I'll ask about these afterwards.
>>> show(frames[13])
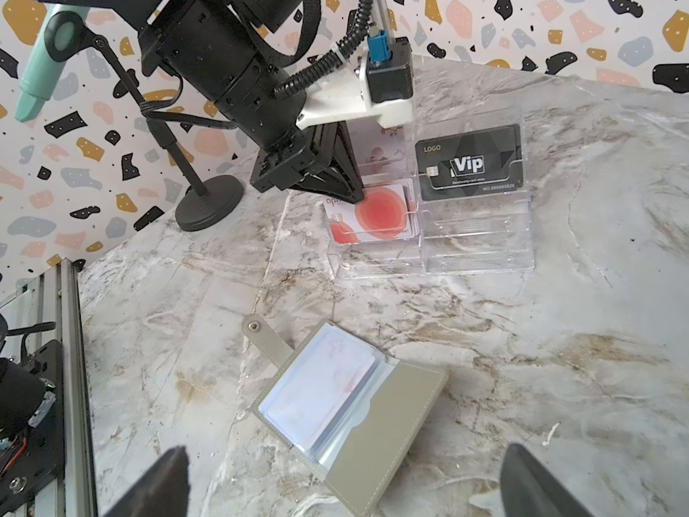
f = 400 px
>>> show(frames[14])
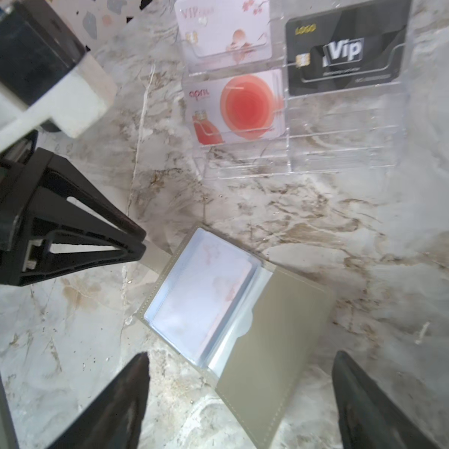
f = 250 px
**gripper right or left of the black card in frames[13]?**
Left.

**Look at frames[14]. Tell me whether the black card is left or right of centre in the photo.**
Right.

